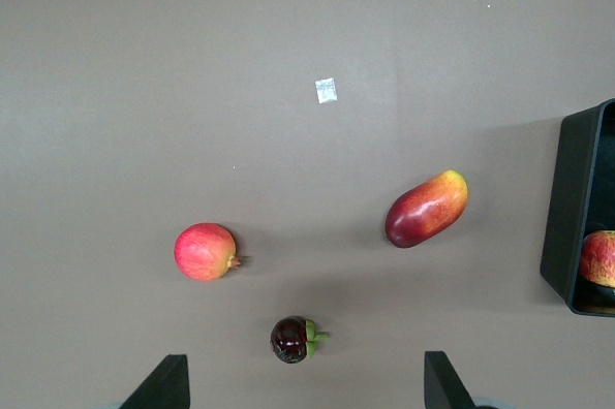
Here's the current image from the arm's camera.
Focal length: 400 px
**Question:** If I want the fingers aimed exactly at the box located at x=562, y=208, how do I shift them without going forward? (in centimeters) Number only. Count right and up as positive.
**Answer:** [+29.2, +3.7]

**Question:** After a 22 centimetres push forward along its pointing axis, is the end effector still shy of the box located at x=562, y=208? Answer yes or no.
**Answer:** yes

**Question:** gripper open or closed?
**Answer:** Open

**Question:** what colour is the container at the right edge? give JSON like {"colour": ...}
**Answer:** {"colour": "black"}

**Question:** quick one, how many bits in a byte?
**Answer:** 8 bits

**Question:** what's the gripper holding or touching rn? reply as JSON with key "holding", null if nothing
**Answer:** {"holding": null}

